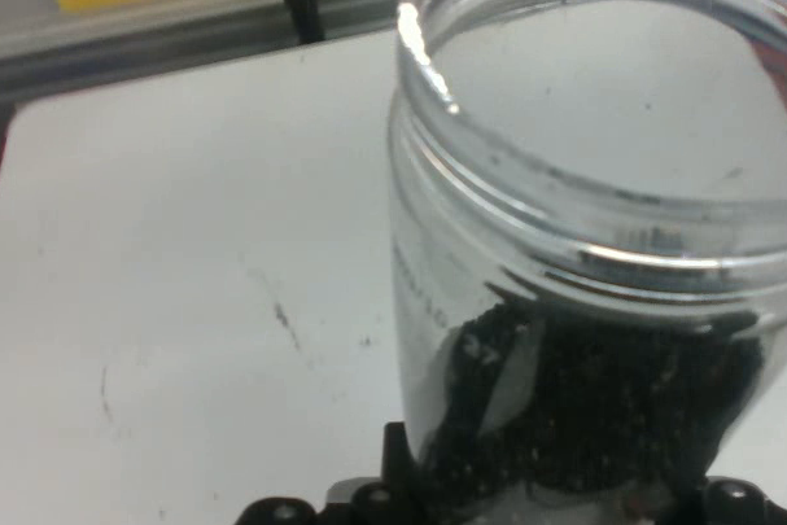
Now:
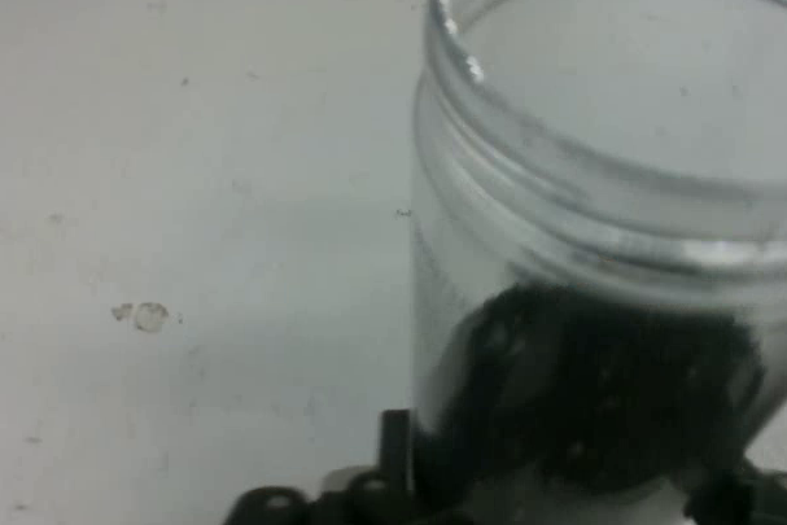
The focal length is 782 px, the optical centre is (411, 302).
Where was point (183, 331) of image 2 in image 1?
out of view
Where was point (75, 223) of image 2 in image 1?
out of view
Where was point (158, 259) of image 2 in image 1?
out of view
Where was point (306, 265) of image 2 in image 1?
out of view
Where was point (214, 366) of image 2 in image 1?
out of view
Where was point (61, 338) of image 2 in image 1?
out of view
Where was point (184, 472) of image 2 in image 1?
out of view
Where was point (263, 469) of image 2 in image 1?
out of view
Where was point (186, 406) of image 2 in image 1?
out of view
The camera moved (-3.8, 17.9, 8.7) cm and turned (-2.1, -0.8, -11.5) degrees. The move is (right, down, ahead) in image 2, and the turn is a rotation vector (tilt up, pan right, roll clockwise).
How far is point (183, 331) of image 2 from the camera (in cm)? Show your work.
Same point in image 1: out of view, so can't triangulate
Estimated depth ≈ 29.3 cm
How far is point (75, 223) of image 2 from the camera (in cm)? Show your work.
Same point in image 1: out of view, so can't triangulate
Estimated depth ≈ 32.6 cm
